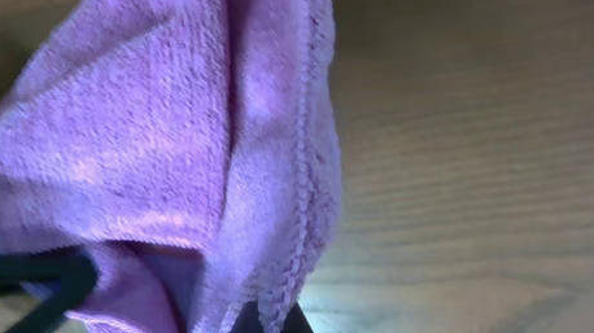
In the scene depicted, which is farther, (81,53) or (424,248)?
(424,248)

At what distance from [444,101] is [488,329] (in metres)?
0.112

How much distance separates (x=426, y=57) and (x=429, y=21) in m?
0.016

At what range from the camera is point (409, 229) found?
20.6 cm

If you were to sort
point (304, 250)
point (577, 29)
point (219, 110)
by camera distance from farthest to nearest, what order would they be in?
1. point (577, 29)
2. point (219, 110)
3. point (304, 250)

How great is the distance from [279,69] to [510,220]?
13.1 cm

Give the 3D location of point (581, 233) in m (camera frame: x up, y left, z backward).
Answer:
(-0.031, -0.131, -0.202)

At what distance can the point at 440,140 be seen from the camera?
20.2 cm

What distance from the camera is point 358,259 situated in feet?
0.682

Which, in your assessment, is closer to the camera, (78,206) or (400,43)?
(78,206)

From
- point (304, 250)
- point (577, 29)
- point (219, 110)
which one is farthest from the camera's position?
point (577, 29)

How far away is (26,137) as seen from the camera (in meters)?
0.168

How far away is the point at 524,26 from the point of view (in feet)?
0.646

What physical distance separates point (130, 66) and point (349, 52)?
9.9cm

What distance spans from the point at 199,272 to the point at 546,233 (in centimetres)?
16.1

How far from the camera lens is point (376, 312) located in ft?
0.687

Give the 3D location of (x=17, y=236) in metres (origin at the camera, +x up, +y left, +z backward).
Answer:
(-0.031, 0.125, -0.177)

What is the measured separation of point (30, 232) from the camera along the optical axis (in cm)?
17.7

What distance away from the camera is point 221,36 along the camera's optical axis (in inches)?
6.39

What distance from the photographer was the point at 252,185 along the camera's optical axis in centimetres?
15.5

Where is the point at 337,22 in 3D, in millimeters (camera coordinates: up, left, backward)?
(67, -19, -200)

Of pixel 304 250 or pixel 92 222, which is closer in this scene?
pixel 304 250
